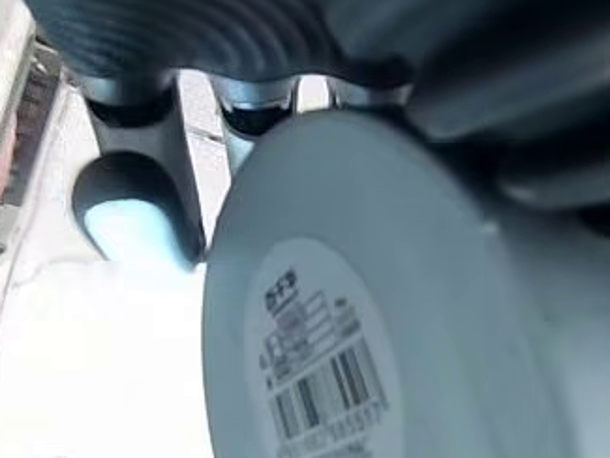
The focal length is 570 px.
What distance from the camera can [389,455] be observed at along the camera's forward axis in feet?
0.25

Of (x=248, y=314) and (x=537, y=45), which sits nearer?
(x=537, y=45)

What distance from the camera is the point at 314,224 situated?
88mm

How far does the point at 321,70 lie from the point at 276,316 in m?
0.04

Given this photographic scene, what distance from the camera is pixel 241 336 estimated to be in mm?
111

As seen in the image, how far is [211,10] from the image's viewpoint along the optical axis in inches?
3.11

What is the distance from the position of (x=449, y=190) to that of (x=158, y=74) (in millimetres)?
55

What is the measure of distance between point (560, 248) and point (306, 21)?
0.05 m

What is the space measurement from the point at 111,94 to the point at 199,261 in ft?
0.13

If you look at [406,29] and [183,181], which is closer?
[406,29]

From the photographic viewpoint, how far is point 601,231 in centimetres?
6.2

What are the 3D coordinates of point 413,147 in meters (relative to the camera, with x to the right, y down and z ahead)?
(0.013, -0.010, 0.070)

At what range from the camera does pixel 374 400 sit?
0.260ft

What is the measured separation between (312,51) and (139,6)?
0.078ft

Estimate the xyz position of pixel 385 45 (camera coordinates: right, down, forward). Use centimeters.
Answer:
(1.0, -2.2, 6.9)

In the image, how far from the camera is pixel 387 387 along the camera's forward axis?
7.7 cm

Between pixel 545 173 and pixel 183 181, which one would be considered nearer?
pixel 545 173

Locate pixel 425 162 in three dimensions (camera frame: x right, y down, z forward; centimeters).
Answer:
(1.5, -0.8, 6.8)

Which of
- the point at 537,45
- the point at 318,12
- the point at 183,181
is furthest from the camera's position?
the point at 183,181

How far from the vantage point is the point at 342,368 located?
8.4 cm

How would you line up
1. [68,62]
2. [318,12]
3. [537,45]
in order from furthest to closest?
[68,62] → [318,12] → [537,45]

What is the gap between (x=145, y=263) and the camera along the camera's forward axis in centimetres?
11.7
